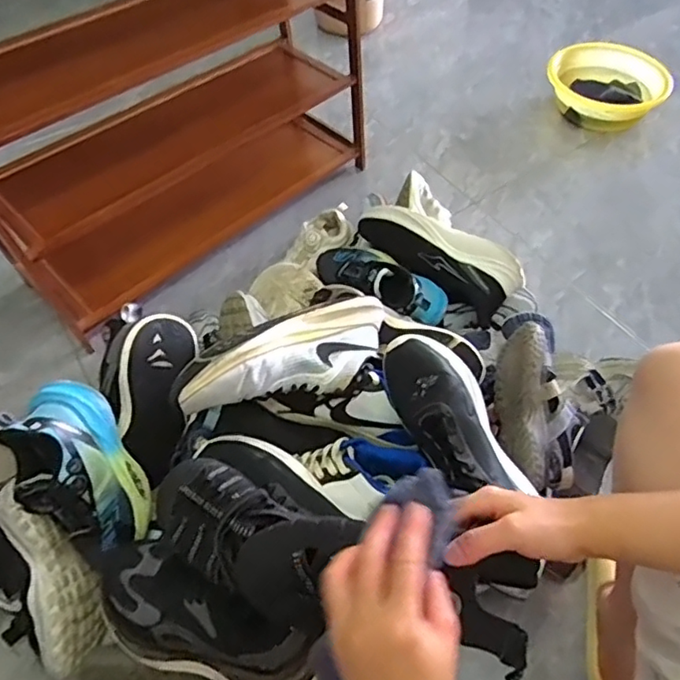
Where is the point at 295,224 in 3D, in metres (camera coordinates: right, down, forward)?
(-0.087, -0.236, 1.163)

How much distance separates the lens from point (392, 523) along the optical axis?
412mm

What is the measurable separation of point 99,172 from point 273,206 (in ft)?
1.069

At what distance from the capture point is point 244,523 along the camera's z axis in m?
0.565

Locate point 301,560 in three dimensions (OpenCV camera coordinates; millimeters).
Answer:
(-26, 162, 462)

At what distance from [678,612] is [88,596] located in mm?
653

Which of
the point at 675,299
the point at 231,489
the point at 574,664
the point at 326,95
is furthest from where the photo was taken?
the point at 326,95

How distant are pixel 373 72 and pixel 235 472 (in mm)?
1322

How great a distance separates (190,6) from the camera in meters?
1.005

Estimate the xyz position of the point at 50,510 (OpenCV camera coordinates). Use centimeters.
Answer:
(-32.4, 18.8, 73.6)

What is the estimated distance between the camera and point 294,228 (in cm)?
115.4

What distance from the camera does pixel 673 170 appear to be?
1.184 m

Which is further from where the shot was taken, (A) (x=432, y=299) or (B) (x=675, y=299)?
(B) (x=675, y=299)

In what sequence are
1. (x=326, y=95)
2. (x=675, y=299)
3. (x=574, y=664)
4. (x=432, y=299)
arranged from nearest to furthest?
1. (x=574, y=664)
2. (x=432, y=299)
3. (x=675, y=299)
4. (x=326, y=95)

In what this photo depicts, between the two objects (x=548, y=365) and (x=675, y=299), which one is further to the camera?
(x=675, y=299)

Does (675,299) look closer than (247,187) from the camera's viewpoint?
Yes

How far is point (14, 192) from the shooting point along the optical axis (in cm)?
98.3

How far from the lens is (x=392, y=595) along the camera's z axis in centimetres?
38.1

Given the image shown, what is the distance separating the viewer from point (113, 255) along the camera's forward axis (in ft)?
3.624

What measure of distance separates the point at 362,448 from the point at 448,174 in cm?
71.9

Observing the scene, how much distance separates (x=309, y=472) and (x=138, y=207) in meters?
0.661

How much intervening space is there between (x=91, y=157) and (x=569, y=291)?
891 mm

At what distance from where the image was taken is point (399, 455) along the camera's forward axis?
0.748 meters
